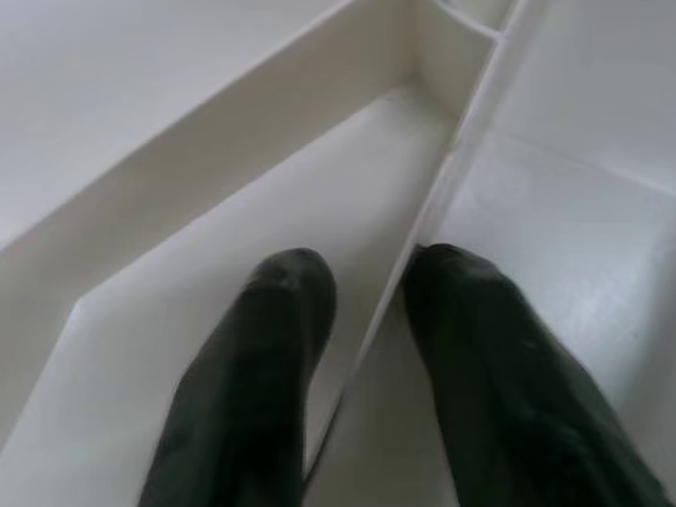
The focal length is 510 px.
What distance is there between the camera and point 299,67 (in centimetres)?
10.3

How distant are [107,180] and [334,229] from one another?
0.175 feet

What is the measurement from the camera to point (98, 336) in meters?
0.130

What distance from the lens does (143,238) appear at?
127 millimetres

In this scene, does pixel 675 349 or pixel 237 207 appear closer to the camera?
pixel 675 349

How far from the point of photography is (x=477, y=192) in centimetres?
10.9

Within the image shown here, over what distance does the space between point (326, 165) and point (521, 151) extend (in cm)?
4.4

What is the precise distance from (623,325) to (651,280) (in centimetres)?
1.0

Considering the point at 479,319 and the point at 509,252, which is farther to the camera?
the point at 509,252

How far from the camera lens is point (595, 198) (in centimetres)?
10.3

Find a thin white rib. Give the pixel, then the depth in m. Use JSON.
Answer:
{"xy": [418, 231], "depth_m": 0.110}

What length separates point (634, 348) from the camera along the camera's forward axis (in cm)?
9.5

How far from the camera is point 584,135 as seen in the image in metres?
0.106

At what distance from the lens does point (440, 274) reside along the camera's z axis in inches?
3.32

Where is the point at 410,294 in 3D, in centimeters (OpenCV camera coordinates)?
(1.4, 0.8, 9.6)

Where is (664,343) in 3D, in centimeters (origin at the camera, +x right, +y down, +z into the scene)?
(6.0, 1.7, 9.4)

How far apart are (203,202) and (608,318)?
0.308ft

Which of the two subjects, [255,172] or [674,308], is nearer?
[674,308]
